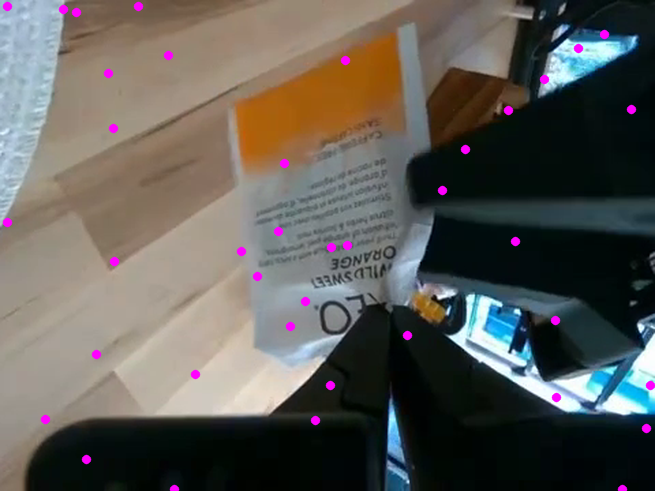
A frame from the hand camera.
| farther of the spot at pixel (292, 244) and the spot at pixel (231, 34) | spot at pixel (231, 34) |
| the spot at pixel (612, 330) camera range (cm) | 11.9 |
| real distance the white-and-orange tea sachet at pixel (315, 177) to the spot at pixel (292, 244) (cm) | 1.9 |
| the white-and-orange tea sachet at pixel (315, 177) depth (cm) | 11.7 |
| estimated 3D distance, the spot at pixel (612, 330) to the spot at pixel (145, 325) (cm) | 18.0 |
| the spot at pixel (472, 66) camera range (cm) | 39.0 |
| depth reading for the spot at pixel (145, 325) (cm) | 20.0 |
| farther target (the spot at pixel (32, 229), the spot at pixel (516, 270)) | spot at pixel (32, 229) |
